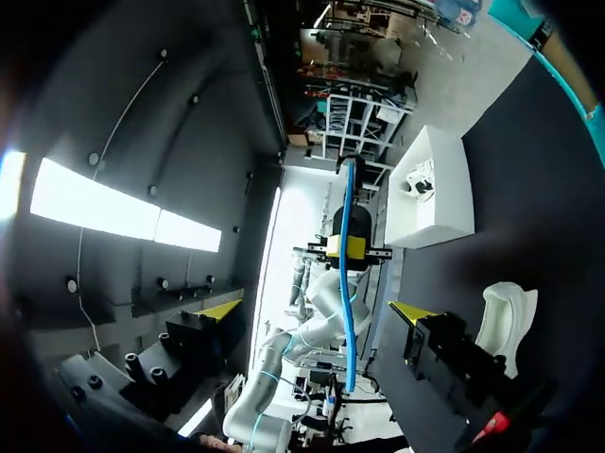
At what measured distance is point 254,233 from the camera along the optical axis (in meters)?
4.832

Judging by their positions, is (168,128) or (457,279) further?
(168,128)

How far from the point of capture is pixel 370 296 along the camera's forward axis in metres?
1.309

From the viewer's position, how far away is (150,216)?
3.745 ft

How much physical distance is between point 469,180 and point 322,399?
15.945 feet

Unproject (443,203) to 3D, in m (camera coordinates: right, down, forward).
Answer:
(0.302, -0.069, 0.400)

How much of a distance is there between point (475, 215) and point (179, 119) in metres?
3.181

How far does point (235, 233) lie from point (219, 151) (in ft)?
6.958

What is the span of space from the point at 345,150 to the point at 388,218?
4299mm

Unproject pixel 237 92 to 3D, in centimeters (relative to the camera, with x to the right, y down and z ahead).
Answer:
(-142.4, -253.5, 271.5)

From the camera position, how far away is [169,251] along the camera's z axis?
2370 millimetres

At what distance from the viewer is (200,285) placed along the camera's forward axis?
3.338m

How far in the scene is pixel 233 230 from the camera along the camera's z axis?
14.717ft

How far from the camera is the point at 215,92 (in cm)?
242.2

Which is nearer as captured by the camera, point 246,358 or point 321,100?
point 321,100

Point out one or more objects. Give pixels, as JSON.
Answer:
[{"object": "insole", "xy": [346, 300]}, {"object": "shoe", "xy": [506, 315]}]

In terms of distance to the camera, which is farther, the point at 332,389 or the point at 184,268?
the point at 184,268

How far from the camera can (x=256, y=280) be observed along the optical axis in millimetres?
4680
